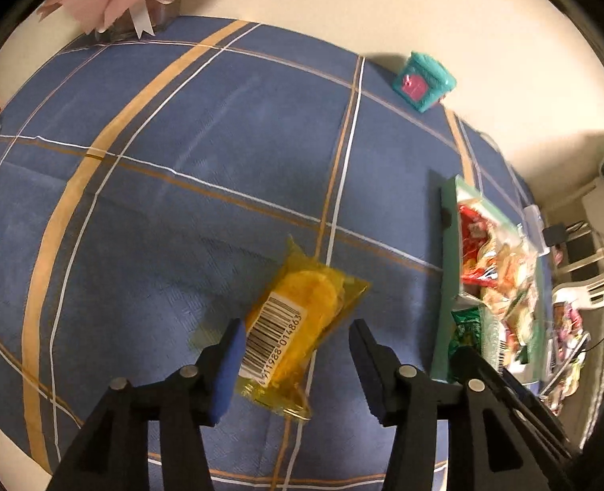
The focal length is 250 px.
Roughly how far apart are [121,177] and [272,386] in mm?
195

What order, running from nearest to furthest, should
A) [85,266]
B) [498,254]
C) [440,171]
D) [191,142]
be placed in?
[85,266] → [191,142] → [498,254] → [440,171]

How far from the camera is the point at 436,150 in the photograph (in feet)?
0.979

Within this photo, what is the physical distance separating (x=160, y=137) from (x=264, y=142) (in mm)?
97

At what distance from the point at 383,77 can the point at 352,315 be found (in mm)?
394

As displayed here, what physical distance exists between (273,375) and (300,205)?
13.0 cm

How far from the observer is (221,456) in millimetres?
116

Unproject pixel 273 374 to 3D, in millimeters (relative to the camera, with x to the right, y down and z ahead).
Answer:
(-15, 69, 118)

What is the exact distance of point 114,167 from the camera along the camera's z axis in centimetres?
15.7

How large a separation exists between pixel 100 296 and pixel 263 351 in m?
0.124

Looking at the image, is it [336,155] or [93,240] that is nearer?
[93,240]

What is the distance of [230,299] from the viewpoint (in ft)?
0.516

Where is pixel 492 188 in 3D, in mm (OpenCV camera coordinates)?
(342, -109, 334)

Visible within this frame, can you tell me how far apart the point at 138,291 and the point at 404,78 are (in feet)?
1.437

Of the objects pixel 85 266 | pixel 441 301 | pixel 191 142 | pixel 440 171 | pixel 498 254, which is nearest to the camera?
pixel 85 266

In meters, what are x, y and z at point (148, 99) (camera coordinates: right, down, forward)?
(-0.162, -0.160, 0.188)

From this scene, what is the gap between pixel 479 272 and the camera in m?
0.208

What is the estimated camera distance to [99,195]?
0.146 meters

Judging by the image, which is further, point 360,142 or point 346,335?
point 360,142

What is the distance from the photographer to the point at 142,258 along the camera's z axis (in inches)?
5.75

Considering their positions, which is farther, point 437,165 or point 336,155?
point 437,165

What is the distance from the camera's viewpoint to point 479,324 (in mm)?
116

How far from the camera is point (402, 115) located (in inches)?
11.91
